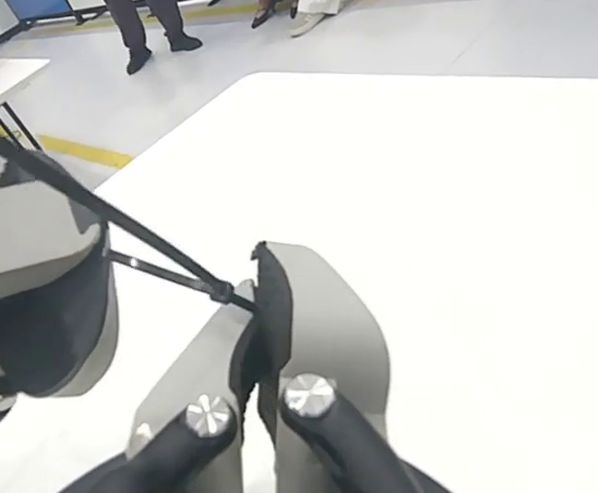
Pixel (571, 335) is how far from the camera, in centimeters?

26.4 centimeters

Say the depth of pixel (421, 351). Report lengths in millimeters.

288 millimeters

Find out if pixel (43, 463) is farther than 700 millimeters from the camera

No

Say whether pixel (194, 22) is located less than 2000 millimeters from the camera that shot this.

No

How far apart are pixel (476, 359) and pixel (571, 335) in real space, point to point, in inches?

2.1 inches

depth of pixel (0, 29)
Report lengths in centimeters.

429.1 centimeters

